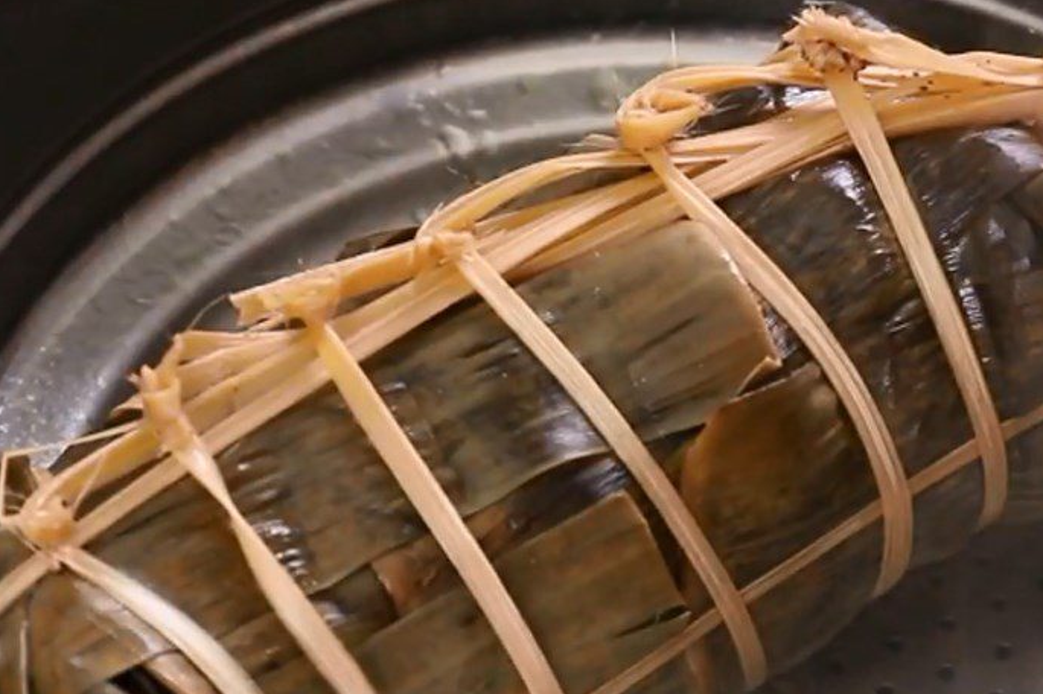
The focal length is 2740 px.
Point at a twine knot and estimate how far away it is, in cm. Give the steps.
Pixel: (658, 116)
Edge pixels: (617, 131), (705, 98)
Apparent size = sqrt((705 - 617)^2 + (131 - 98)^2) = 94 px
True size: about 1.6 cm
Depth = focal length * true size / apparent size = 2740 * 1.6 / 94 = 46.6 cm
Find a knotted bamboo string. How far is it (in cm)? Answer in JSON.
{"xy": [309, 627], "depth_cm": 42.7}
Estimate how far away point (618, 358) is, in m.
0.443
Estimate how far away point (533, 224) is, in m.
0.456
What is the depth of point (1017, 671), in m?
0.507
